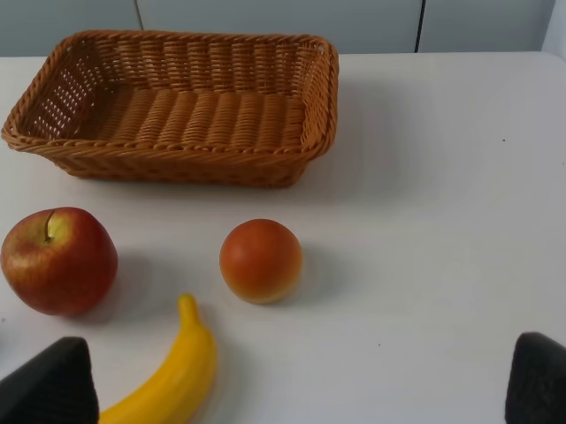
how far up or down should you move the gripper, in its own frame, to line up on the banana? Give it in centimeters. Down 16.8 centimeters.
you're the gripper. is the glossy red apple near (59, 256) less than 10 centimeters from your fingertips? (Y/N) N.
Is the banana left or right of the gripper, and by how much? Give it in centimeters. Left 6.9 centimeters.
